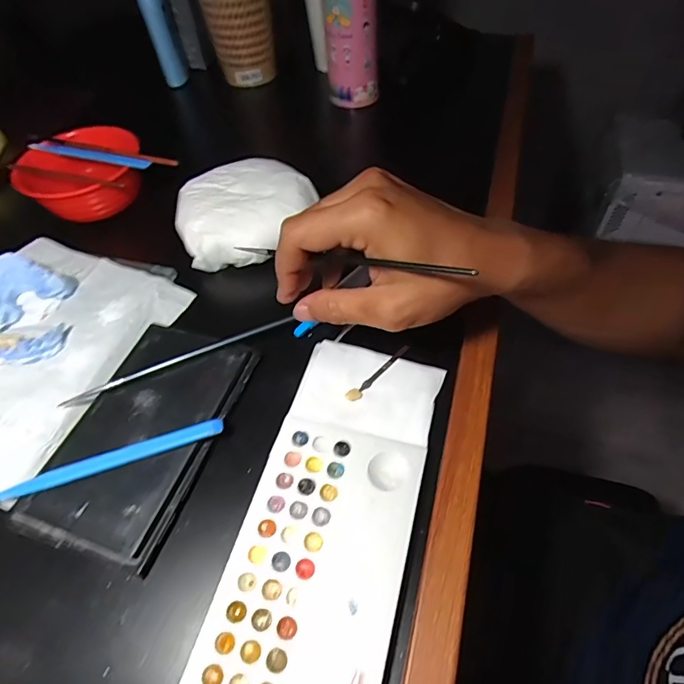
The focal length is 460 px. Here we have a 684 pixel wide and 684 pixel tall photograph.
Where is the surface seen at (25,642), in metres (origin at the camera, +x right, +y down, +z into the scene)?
(-0.165, 0.157, 0.255)

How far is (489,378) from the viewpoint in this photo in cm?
32.2

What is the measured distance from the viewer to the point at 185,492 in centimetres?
29.0

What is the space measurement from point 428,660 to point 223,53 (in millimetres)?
646

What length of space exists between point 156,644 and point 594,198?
1.378 meters

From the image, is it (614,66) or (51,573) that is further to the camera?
(614,66)

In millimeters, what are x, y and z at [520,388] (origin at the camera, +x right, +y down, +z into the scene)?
(411, 106, 1056)

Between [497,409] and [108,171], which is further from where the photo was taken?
[497,409]

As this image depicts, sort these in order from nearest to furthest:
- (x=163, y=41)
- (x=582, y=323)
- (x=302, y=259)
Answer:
(x=302, y=259)
(x=582, y=323)
(x=163, y=41)

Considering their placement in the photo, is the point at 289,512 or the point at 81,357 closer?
the point at 289,512

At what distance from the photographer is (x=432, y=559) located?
0.843ft

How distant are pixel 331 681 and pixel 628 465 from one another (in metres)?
1.049

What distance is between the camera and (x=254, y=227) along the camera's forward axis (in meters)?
0.382

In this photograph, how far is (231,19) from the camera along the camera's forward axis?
53.6 cm

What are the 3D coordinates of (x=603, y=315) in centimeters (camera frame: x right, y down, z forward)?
(18.2, -1.8, 31.5)

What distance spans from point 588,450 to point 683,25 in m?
0.829

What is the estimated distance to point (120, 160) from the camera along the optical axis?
42.1cm

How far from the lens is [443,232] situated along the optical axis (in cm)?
24.9

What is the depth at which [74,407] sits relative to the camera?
12.69 inches

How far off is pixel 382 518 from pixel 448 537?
3.8 centimetres

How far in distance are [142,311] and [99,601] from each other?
0.200m

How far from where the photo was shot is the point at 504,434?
1087 millimetres

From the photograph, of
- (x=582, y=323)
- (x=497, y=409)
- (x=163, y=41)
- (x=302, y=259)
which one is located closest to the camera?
(x=302, y=259)
